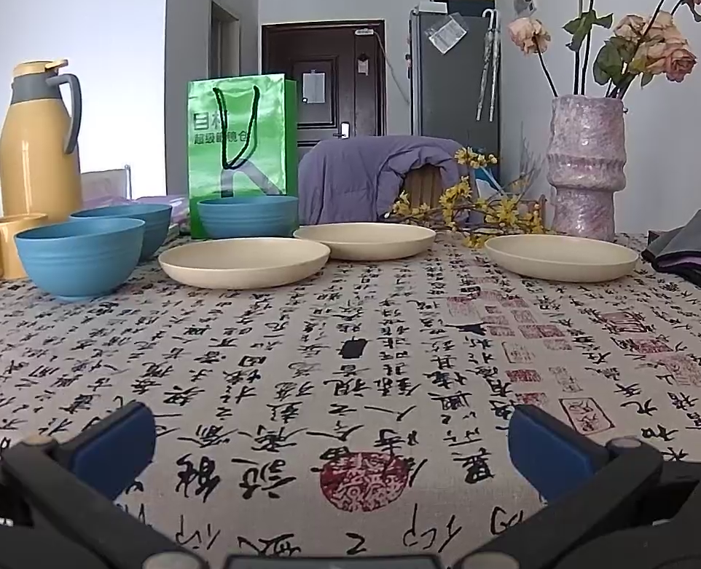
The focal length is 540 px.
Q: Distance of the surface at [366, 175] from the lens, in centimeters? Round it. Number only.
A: 151
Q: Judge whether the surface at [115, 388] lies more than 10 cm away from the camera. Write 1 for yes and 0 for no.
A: 1
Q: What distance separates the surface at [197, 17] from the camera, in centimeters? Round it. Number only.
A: 324
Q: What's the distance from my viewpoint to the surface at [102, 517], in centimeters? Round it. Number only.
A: 6
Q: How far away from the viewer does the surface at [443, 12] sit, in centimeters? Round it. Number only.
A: 308
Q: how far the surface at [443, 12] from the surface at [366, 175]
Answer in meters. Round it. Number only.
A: 2.17
